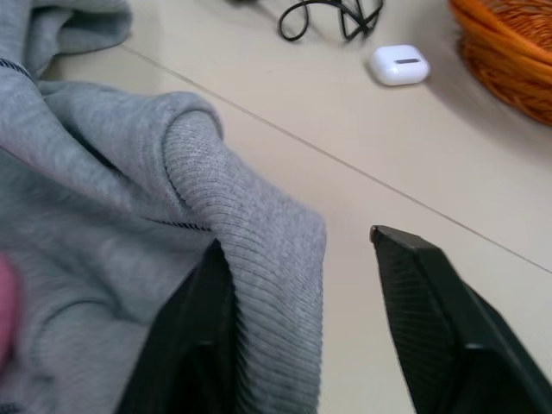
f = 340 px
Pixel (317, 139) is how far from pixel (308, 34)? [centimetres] Approx. 14.0 cm
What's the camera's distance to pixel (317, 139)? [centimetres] Approx. 28.6 cm
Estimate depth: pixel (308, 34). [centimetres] Approx. 35.3 cm
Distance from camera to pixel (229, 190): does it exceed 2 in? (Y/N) Y
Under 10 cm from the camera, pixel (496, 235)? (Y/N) N
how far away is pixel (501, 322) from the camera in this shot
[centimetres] Approx. 6.2 cm
